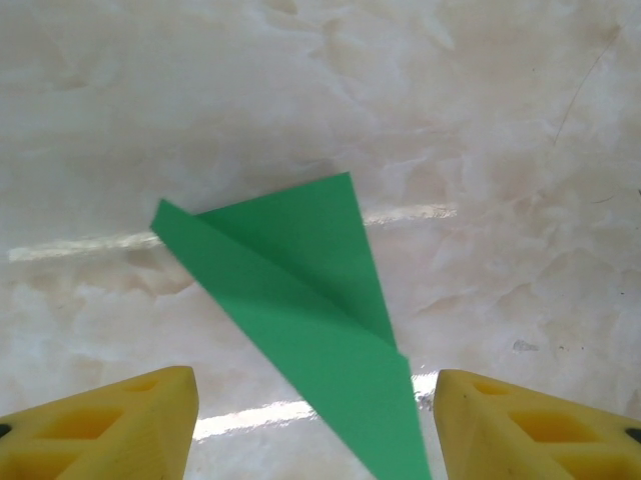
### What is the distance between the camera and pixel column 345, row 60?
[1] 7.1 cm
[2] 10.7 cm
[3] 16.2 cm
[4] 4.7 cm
3

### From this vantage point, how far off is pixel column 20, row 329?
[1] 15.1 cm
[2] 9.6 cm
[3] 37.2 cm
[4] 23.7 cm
1

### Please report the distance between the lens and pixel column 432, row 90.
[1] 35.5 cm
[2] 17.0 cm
2

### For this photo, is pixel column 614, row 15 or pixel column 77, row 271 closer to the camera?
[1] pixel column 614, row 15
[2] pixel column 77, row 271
2

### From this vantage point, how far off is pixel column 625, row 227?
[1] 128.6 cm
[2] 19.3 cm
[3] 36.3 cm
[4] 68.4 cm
2

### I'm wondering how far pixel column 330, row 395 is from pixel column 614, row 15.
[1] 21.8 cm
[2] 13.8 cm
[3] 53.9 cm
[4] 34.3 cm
1

